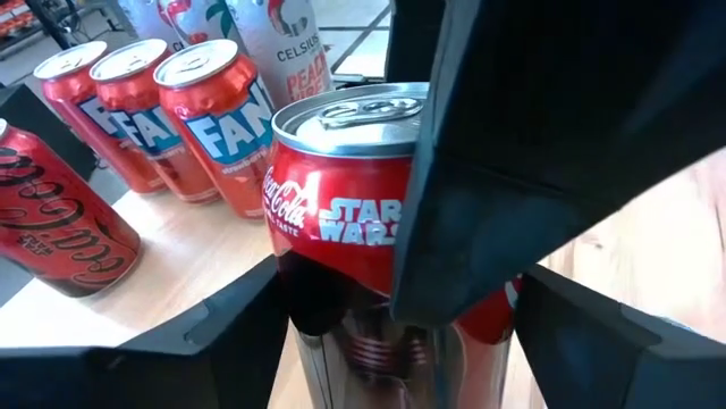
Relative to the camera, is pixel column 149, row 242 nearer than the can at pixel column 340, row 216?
No
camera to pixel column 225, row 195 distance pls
27.7 centimeters
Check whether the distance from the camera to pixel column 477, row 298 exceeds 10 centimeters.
No
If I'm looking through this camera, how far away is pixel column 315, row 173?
7.4 centimeters
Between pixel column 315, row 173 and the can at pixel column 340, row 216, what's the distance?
1.1 centimeters
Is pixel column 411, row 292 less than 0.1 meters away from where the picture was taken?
Yes
